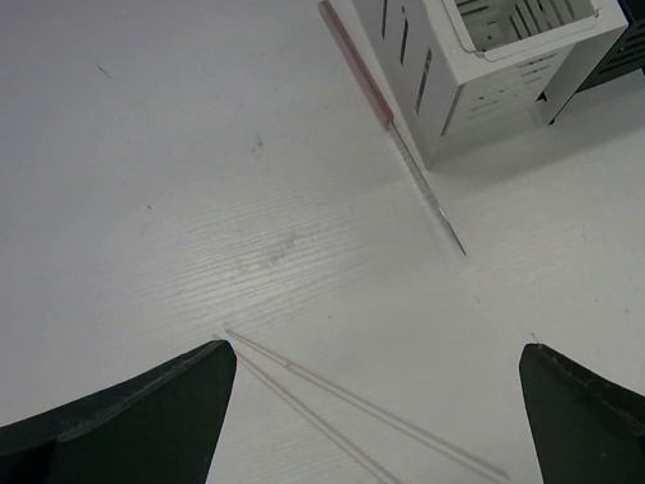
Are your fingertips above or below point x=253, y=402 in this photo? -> Above.
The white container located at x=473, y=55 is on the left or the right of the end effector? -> Right.
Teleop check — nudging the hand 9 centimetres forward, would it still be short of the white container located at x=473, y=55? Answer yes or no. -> yes
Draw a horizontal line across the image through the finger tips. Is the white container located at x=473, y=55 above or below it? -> Above.
